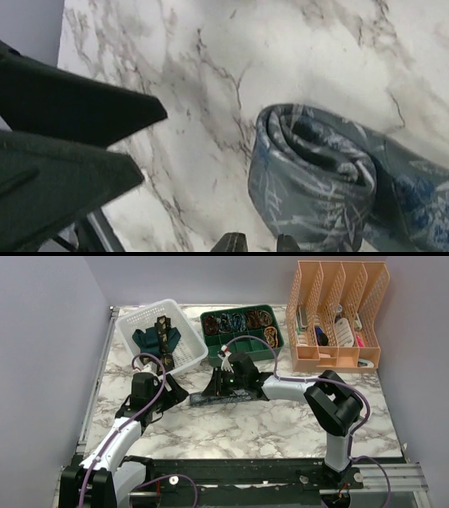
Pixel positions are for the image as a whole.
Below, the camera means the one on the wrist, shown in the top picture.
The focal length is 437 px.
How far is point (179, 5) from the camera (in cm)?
28.9
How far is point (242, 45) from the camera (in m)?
0.247
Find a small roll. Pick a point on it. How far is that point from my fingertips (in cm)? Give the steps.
Where the fingertips would meet: at (259, 244), depth: about 14.9 cm
Small roll: at (312, 178), depth: about 15.7 cm
Forward = object depth - fingertip depth = 15.7 - 14.9 = 0.8 cm
Right of the fingertips: about 1.9 cm
Down from the fingertips: about -2.2 cm
Straight-line distance = sqrt(forward^2 + right^2 + down^2) = sqrt(0.8^2 + 1.9^2 + (-2.2)^2) = 3.0 cm
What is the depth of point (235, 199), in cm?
26.8
